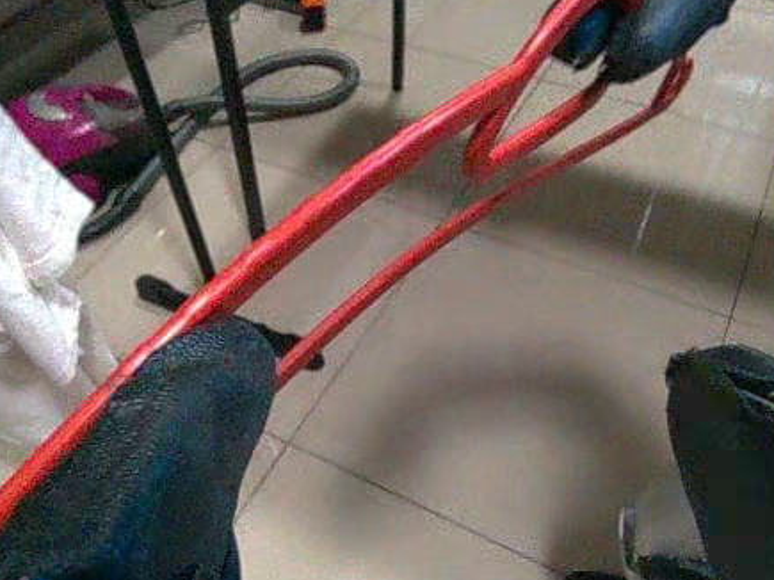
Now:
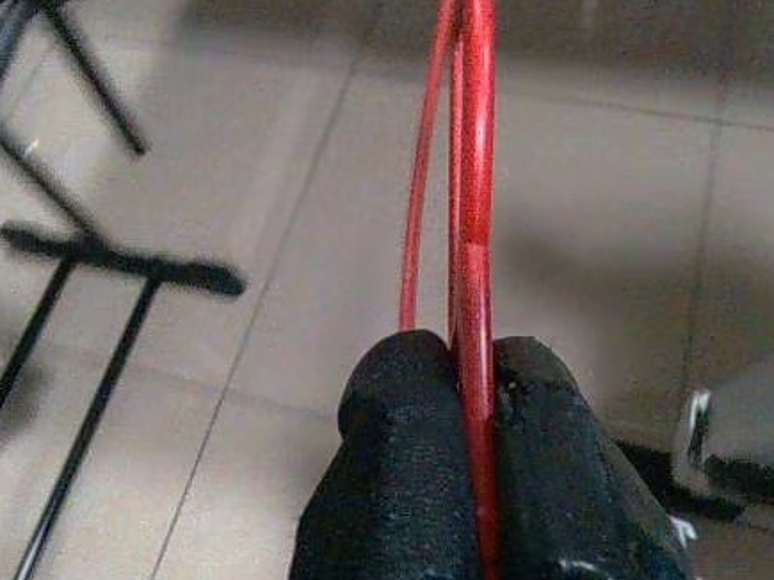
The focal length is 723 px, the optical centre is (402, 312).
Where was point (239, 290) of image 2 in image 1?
[319, 365]
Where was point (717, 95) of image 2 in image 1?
[732, 297]
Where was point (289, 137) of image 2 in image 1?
[381, 259]
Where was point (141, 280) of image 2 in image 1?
hidden
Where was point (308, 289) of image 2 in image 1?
[373, 376]
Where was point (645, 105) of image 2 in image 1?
[671, 293]
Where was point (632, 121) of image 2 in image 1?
[659, 303]
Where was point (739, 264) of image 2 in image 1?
hidden
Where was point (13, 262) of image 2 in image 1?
[141, 306]
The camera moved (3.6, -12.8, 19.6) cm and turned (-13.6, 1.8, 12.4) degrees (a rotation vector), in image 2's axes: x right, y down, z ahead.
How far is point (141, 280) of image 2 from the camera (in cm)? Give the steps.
In image 1: hidden, so can't triangulate
Estimated depth ≈ 99.3 cm
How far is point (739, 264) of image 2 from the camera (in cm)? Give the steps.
In image 1: hidden, so can't triangulate
Estimated depth ≈ 93.7 cm
